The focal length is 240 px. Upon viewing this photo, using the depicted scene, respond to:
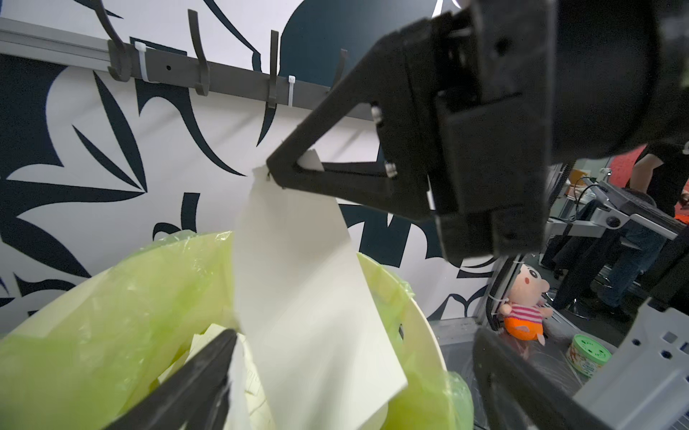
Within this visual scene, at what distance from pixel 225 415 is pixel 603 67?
0.515ft

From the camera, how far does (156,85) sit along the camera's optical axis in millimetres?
300

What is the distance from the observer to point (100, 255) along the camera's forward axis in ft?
1.147

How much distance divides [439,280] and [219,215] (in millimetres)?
475

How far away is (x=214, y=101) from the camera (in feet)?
1.056

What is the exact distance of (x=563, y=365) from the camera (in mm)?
561

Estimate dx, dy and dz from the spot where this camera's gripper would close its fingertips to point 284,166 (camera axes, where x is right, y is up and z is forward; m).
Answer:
(-0.029, 0.067, 0.008)

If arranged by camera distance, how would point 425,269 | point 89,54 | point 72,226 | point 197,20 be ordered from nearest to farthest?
point 197,20 < point 89,54 < point 72,226 < point 425,269

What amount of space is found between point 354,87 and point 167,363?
0.274 metres

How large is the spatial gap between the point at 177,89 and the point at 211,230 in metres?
0.190

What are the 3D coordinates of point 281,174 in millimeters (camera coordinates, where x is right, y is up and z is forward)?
(-30, 13, 105)

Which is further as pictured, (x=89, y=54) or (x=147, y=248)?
(x=89, y=54)

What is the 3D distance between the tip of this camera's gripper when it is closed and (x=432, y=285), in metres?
0.517

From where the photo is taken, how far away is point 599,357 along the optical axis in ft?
1.752

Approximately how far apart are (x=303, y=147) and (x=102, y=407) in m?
0.209

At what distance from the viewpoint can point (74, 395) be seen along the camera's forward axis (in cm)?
14.2

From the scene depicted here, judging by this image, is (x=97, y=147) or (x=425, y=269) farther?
(x=425, y=269)

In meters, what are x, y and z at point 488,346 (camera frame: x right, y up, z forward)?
(0.048, -0.046, 0.084)

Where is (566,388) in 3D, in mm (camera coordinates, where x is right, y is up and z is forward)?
(456, -362, 510)

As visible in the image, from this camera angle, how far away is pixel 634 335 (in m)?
0.250

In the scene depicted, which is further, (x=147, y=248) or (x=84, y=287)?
(x=147, y=248)

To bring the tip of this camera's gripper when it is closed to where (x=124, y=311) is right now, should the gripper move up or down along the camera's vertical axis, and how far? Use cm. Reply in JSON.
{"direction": "down", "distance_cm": 2.3}

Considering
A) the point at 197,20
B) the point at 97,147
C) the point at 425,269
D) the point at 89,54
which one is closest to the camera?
the point at 197,20

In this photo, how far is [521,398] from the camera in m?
0.068

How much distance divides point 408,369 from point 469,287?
488 millimetres

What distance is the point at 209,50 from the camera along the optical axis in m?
0.298

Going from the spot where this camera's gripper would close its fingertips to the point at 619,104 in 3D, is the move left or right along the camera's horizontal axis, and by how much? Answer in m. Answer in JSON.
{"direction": "right", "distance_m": 0.074}
